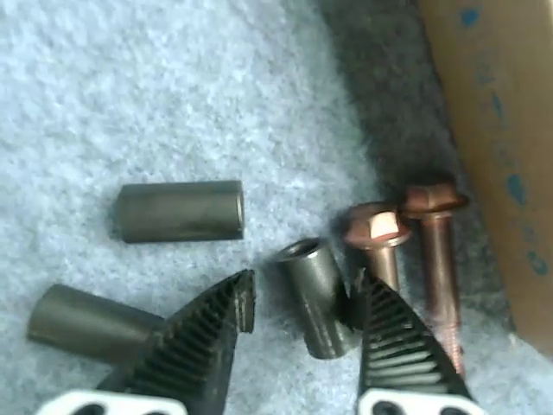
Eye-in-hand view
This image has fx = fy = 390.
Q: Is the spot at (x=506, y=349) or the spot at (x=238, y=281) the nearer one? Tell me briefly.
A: The spot at (x=238, y=281), by the look of it.
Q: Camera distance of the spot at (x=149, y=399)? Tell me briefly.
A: The camera is 7.2 cm from the spot at (x=149, y=399).
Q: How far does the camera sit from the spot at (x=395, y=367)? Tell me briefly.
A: 8.4 cm, roughly.
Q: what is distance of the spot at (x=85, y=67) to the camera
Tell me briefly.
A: About 11.3 cm.
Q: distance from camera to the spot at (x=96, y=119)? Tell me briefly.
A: About 11.5 cm from the camera.
